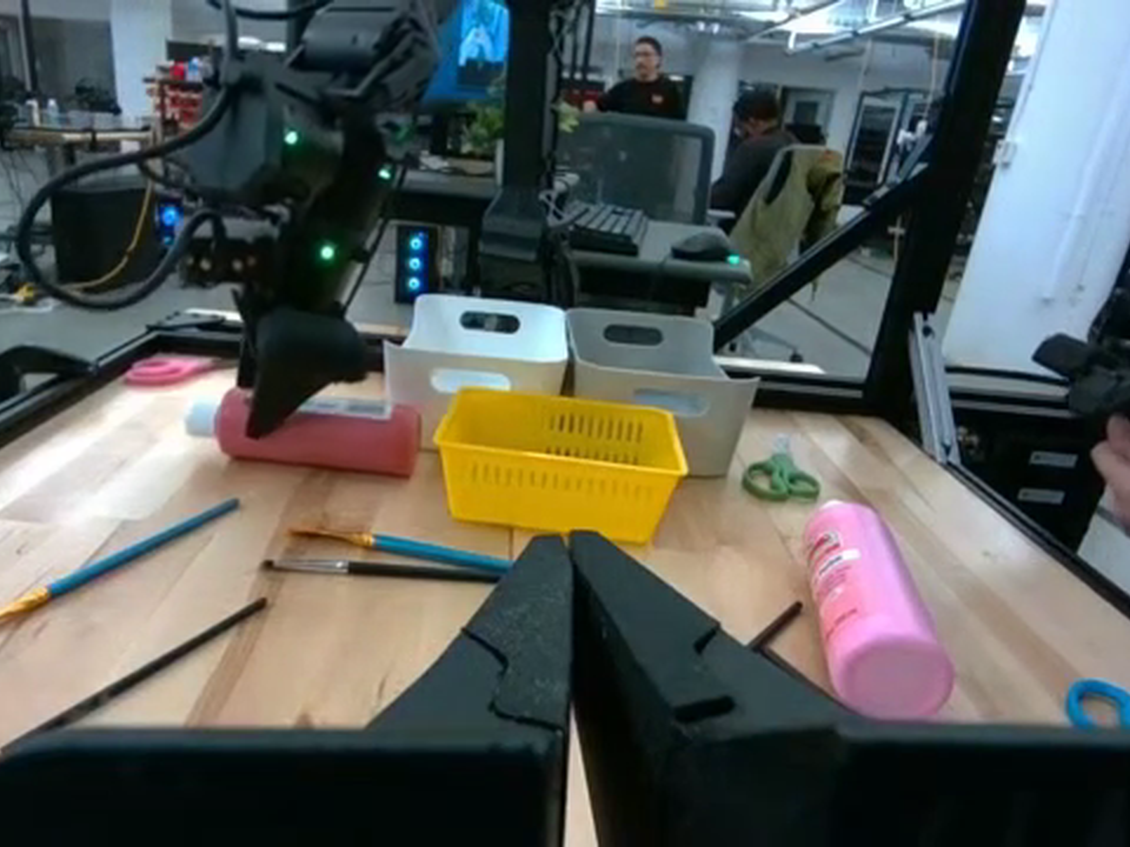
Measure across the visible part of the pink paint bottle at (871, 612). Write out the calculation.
Real size ≈ 4.7 cm
Opposite edges: (823, 634), (917, 592)
Size in pixels = √((917 - 823)² + (634 - 592)²) = 103 px
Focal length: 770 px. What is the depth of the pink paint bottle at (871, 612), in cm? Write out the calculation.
Depth = focal length · real size / size in pixels = 770 · 4.7 / 103 = 35.1 cm
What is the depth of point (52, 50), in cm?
387.2
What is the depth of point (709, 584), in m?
0.431
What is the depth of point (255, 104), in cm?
38.9
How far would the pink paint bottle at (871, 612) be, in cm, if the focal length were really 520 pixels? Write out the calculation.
Depth = focal length · real size / size in pixels = 520 · 4.7 / 103 = 23.7 cm
